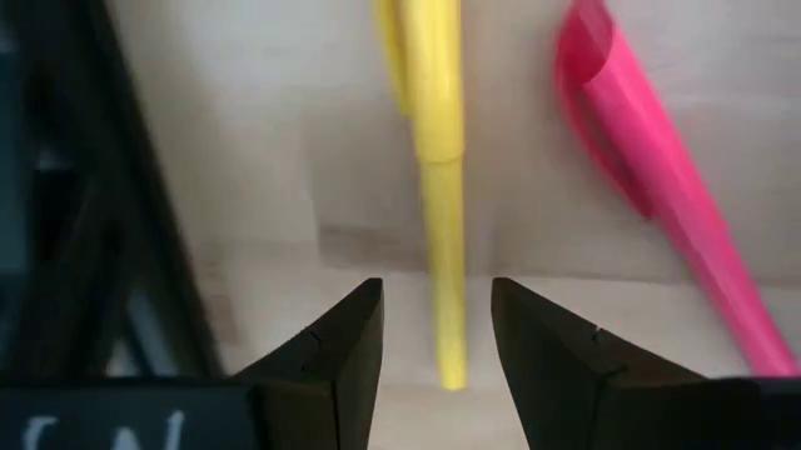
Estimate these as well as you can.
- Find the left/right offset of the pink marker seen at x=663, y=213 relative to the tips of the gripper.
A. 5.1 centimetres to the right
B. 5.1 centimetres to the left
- A
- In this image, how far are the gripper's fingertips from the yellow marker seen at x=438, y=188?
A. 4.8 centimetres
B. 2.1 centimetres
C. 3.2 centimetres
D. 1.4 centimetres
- C
